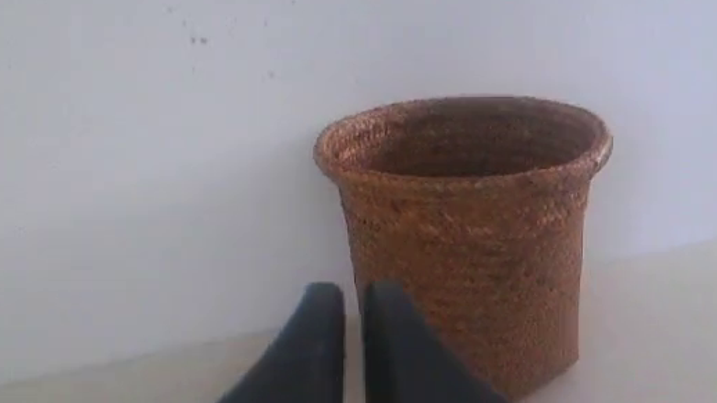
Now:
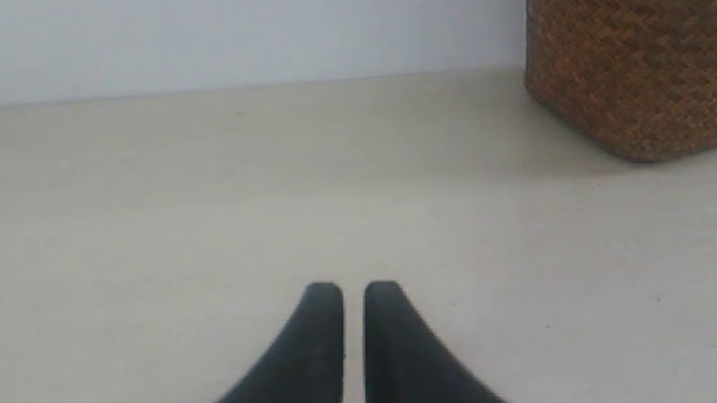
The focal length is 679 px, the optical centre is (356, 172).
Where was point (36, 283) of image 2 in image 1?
out of view
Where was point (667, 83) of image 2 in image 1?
[470, 357]
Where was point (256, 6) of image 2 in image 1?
[110, 286]
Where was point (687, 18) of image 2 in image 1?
[475, 308]
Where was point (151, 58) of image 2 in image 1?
[0, 344]
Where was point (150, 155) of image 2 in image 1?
out of view
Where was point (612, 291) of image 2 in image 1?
out of view
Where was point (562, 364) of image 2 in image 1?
out of view
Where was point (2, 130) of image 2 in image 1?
out of view
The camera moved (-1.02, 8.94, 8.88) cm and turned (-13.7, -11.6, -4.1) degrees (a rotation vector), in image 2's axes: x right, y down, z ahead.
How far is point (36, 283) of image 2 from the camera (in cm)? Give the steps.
Same point in image 1: out of view, so can't triangulate
Estimated depth: about 44.8 cm
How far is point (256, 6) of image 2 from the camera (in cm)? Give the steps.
Same point in image 1: (110, 286)
Lens distortion: small
With the camera's turn undone = (110, 286) rotated by (13.7, 11.6, 4.1) degrees = (257, 108)
Shift in y = 108 - 6 = 102 px
Pixels from centre = 108 - 172 = -64 px
Depth = (focal length * move down - pixels from centre * move ahead) / shift = (679 * 8.94 - (-64) * 8.88) / 102 = (6070.26 - (-568.32)) / 102 = 6638.58 / 102 = 65.1 cm
